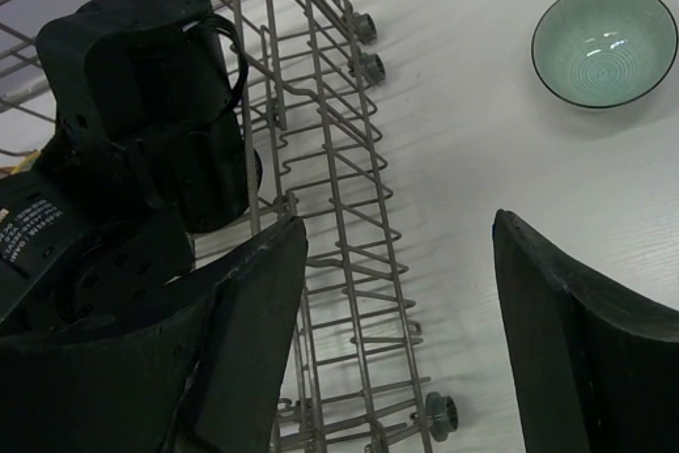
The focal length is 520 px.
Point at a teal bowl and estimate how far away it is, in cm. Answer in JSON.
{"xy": [605, 45], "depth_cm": 45.8}
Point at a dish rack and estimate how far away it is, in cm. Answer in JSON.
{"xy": [355, 403], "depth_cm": 43.6}
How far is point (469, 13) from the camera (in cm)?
52.7
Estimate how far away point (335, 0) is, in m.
0.477
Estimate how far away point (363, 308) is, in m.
0.459
